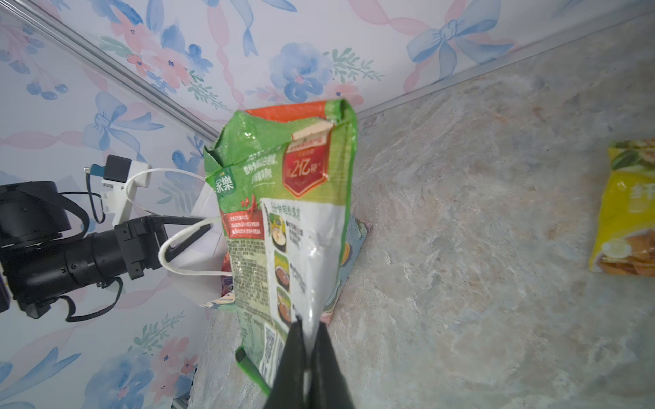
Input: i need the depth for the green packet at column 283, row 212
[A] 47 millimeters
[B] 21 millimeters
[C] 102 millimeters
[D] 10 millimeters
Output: [C]
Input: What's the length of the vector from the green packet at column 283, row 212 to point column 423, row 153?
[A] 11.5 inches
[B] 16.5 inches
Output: [B]
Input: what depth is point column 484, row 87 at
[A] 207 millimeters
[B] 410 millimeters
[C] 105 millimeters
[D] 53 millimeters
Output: [B]
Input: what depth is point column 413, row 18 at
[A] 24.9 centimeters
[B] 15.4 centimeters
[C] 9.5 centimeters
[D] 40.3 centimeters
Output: [D]
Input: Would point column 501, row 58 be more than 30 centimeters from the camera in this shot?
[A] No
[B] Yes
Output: [B]
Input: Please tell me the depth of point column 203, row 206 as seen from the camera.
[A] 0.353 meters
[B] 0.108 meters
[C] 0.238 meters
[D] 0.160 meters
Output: [A]
